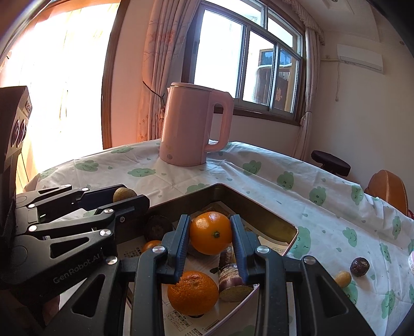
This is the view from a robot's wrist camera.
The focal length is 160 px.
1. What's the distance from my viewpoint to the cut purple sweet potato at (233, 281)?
about 4.7 inches
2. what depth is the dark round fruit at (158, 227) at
about 7.1 inches
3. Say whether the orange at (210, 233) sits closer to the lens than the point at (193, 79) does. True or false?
true
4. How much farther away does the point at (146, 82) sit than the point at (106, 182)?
about 19.6 inches
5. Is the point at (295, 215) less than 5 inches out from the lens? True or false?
false
